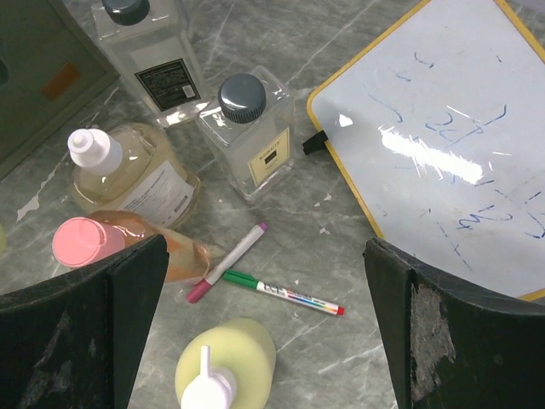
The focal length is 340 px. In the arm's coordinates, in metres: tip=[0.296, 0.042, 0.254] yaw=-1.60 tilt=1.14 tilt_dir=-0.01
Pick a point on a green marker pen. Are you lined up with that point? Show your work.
Green marker pen: at (285, 295)
Where the gripper would land if it went straight down: (285, 270)
Gap right in the picture ≈ 0.001 m
Gap up in the picture ≈ -0.027 m
Picture right, in the arm's axes = (cos(yaw), sin(yaw)) = (cos(-1.60), sin(-1.60)) = (-0.029, -1.000)
Picture up, in the arm's axes = (-sin(yaw), cos(yaw)) = (1.000, -0.029)
Move = gap right * picture right + gap up * picture up = 0.001 * (-0.029, -1.000) + (-0.027) * (1.000, -0.029) = (-0.027, 0.000) m
Target = tip + move = (0.296, 0.042) + (-0.027, 0.000) = (0.269, 0.042) m
Distance to move = sqrt((-0.027)^2 + 0.000^2) = 0.027 m
Lined up (within 0.02 m)? 0.027 >= 0.02, so no
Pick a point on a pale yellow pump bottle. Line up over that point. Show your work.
Pale yellow pump bottle: at (226, 366)
Where the gripper would land if it went straight down: (285, 270)
Gap right in the picture ≈ -0.041 m
Gap up in the picture ≈ -0.077 m
Picture right, in the arm's axes = (cos(yaw), sin(yaw)) = (cos(-1.60), sin(-1.60)) = (-0.029, -1.000)
Picture up, in the arm's axes = (-sin(yaw), cos(yaw)) = (1.000, -0.029)
Move = gap right * picture right + gap up * picture up = -0.041 * (-0.029, -1.000) + (-0.077) * (1.000, -0.029) = (-0.076, 0.043) m
Target = tip + move = (0.296, 0.042) + (-0.076, 0.043) = (0.220, 0.085) m
Distance to move = sqrt((-0.076)^2 + 0.043^2) = 0.087 m
Lined up to begin with (within 0.02 m)? 0.087 >= 0.02, so no
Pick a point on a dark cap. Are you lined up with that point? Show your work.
Dark cap: at (242, 96)
Where the gripper would land if it went straight down: (285, 270)
Gap right in the picture ≈ -0.028 m
Gap up in the picture ≈ 0.115 m
Picture right, in the arm's axes = (cos(yaw), sin(yaw)) = (cos(-1.60), sin(-1.60)) = (-0.029, -1.000)
Picture up, in the arm's axes = (-sin(yaw), cos(yaw)) = (1.000, -0.029)
Move = gap right * picture right + gap up * picture up = -0.028 * (-0.029, -1.000) + 0.115 * (1.000, -0.029) = (0.116, 0.025) m
Target = tip + move = (0.296, 0.042) + (0.116, 0.025) = (0.412, 0.067) m
Distance to move = sqrt(0.116^2 + 0.025^2) = 0.119 m
Lined up (within 0.02 m)? 0.119 >= 0.02, so no
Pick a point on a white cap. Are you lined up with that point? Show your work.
White cap: at (95, 152)
Where the gripper would land if it went straight down: (285, 270)
Gap right in the picture ≈ -0.129 m
Gap up in the picture ≈ 0.070 m
Picture right, in the arm's axes = (cos(yaw), sin(yaw)) = (cos(-1.60), sin(-1.60)) = (-0.029, -1.000)
Picture up, in the arm's axes = (-sin(yaw), cos(yaw)) = (1.000, -0.029)
Move = gap right * picture right + gap up * picture up = -0.129 * (-0.029, -1.000) + 0.070 * (1.000, -0.029) = (0.074, 0.127) m
Target = tip + move = (0.296, 0.042) + (0.074, 0.127) = (0.370, 0.169) m
Distance to move = sqrt(0.074^2 + 0.127^2) = 0.147 m
Lined up (within 0.02 m)? 0.147 >= 0.02, so no
